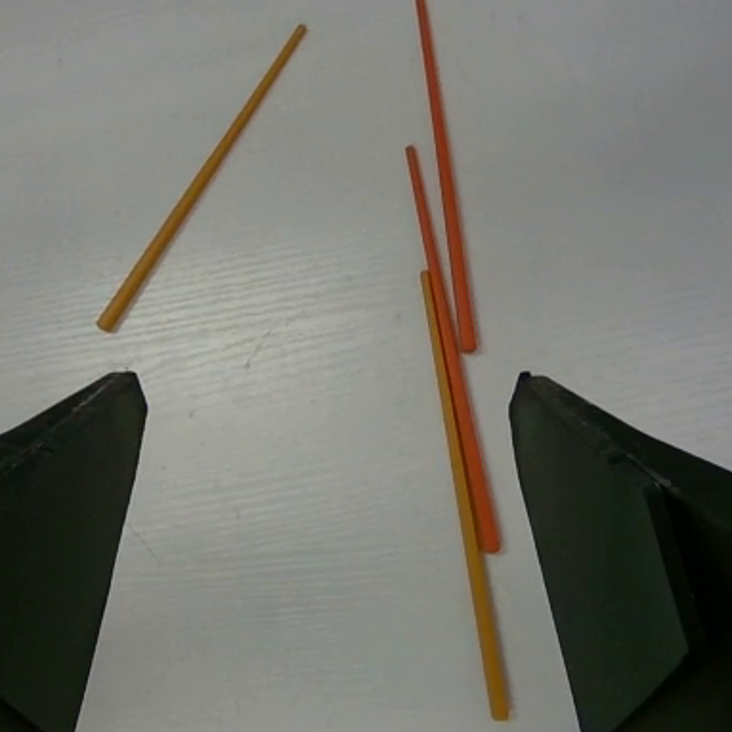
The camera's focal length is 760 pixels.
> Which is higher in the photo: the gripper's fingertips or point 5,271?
Point 5,271.
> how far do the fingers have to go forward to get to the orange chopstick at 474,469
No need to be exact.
~7 centimetres.
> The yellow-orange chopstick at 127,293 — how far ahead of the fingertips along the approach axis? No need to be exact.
~16 centimetres.
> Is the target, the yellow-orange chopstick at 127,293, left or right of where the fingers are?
Left.
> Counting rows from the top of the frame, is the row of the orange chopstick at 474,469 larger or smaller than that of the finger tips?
Larger.
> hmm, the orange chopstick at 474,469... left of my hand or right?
Right.
